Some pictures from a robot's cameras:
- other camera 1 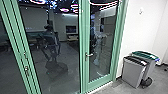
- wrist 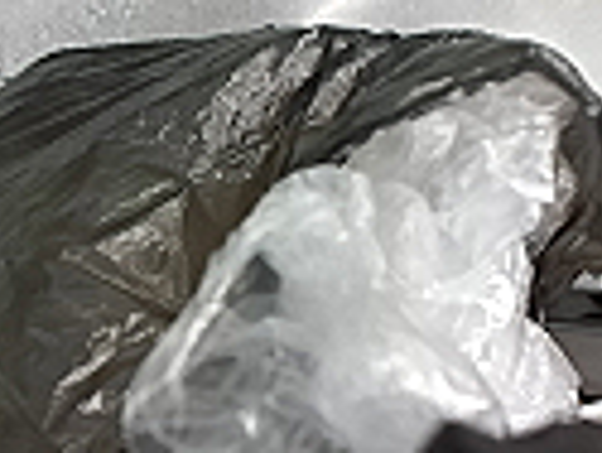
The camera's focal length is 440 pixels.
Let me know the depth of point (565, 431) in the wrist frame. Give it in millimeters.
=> 65 mm
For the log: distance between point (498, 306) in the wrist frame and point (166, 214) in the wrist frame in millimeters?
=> 108 mm
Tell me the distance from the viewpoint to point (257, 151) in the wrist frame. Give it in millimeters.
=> 143 mm
